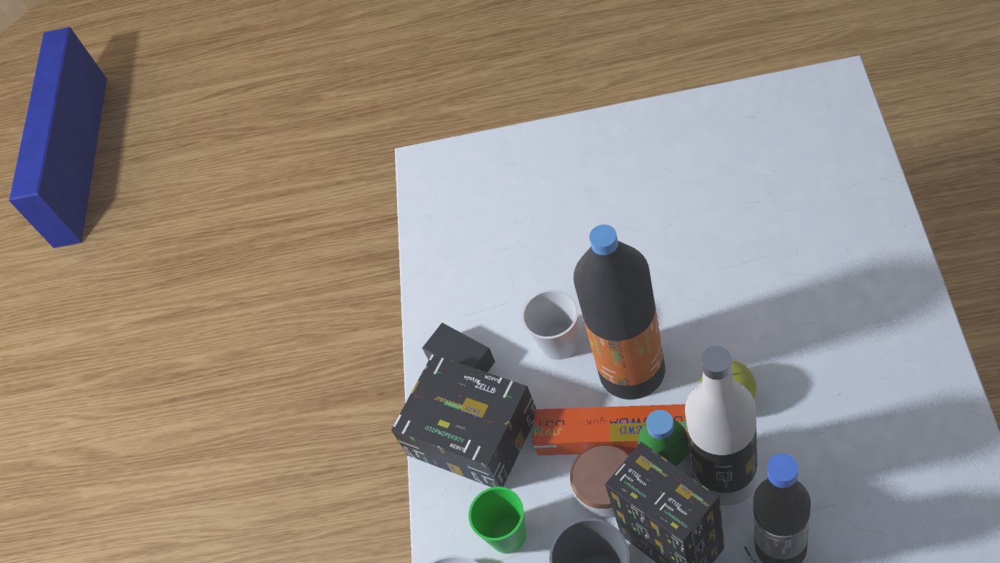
From the lens, the box at <458, 349> is about 1.50 metres away.
From the lens, the bottle at <781, 514> is about 1.17 metres away.
From the lens, the cup at <498, 519> is about 1.39 metres away.
From the lens, point <463, 386> is about 1.42 metres away.
From the lens, point <398, 371> is about 2.34 metres away.
From the lens, point <643, 430> is about 1.29 metres away.
